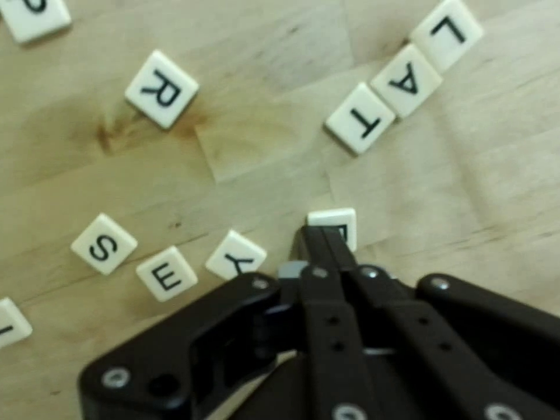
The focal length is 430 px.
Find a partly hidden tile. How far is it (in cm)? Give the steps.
Position in the image: (238, 257)
Edges: (223, 278), (249, 240)
Apparent span = sqrt((249 - 223)^2 + (278 - 240)^2) = 46 px
Actual span ≈ 1.9 cm
Depth = focal length * actual span / apparent span = 430 * 1.9 / 46 = 17.8 cm
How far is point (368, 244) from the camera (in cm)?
17.7
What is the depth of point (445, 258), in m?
0.181
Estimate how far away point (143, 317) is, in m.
0.184
